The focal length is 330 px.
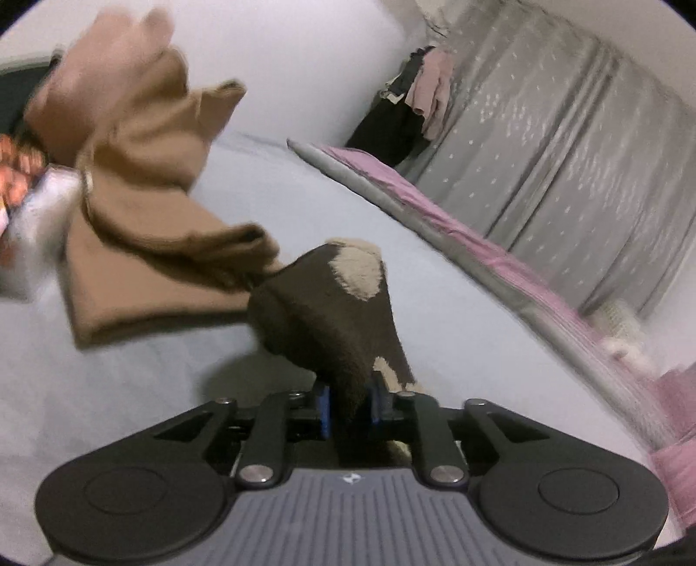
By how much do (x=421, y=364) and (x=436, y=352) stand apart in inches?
2.09

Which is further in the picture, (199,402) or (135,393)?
(199,402)

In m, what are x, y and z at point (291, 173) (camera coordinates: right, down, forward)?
(-0.153, -0.339, 0.802)

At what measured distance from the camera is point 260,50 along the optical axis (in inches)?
47.92

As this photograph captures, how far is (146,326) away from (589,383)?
3.310ft

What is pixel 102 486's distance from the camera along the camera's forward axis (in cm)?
4.5

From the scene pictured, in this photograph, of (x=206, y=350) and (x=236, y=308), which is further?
(x=236, y=308)

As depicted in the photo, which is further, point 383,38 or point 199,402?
point 383,38

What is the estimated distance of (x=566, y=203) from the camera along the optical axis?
6.001 feet

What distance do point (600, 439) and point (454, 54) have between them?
2.778 metres

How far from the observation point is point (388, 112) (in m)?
2.054

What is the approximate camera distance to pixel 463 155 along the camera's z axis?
2106 mm

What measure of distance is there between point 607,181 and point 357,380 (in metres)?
2.542

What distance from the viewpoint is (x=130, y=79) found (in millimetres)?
189

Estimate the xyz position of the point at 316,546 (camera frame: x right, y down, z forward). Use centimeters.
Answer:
(-0.6, 4.1, 4.2)

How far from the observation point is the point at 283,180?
69.0cm

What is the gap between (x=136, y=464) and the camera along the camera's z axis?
54 millimetres

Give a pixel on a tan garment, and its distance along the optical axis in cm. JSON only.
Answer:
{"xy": [144, 209], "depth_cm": 21.3}
